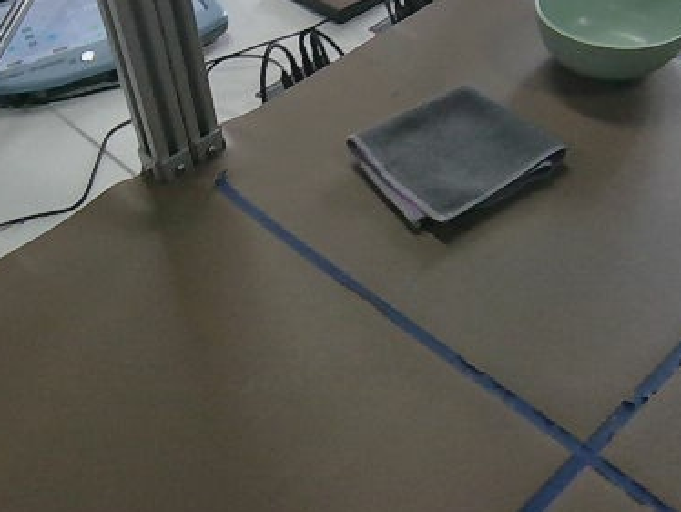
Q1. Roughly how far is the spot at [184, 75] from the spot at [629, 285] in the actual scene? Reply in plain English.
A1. In the real scene, the spot at [184, 75] and the spot at [629, 285] are separated by 13.9 inches, point to point.

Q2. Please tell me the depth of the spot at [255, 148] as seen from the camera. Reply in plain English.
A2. The distance from the camera to the spot at [255, 148] is 27.8 inches.

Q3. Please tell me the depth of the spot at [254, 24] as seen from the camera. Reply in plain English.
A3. The spot at [254, 24] lies at roughly 40.1 inches from the camera.

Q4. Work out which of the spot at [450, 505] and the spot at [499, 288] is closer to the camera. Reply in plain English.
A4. Of the spot at [450, 505] and the spot at [499, 288], the one in front from the camera's view is the spot at [450, 505].

